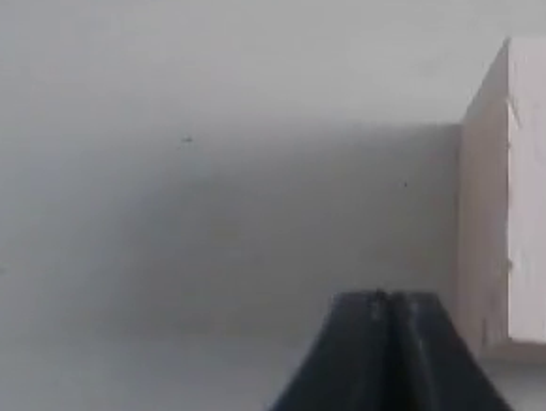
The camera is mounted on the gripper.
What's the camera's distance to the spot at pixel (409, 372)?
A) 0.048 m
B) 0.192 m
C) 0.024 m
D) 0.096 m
D) 0.096 m
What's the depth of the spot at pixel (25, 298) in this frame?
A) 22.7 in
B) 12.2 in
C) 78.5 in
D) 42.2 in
B) 12.2 in
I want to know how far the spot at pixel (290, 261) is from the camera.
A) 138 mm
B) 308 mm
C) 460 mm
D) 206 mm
B) 308 mm
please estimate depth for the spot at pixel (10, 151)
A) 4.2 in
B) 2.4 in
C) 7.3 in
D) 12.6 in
D) 12.6 in
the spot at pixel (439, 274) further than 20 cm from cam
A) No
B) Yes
B) Yes
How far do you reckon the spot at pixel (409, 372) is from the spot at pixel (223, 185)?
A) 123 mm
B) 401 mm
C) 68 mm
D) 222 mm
D) 222 mm
